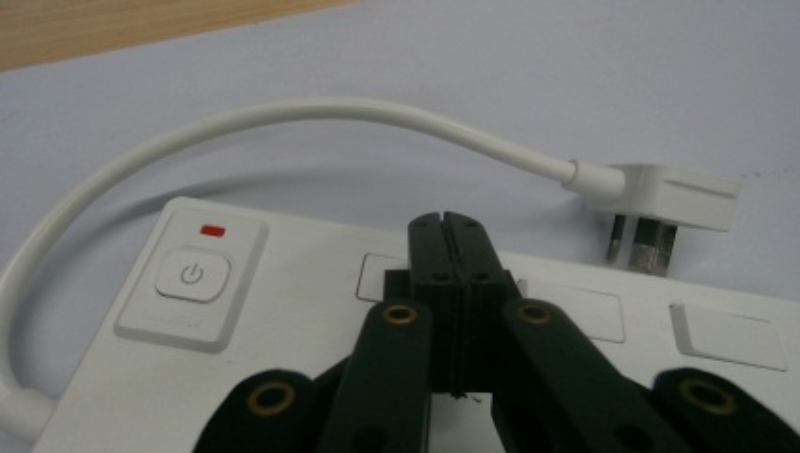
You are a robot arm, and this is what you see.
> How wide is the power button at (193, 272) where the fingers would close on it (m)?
About 0.018 m
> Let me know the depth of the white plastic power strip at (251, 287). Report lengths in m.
About 0.111 m
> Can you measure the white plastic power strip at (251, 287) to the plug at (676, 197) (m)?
About 0.128 m
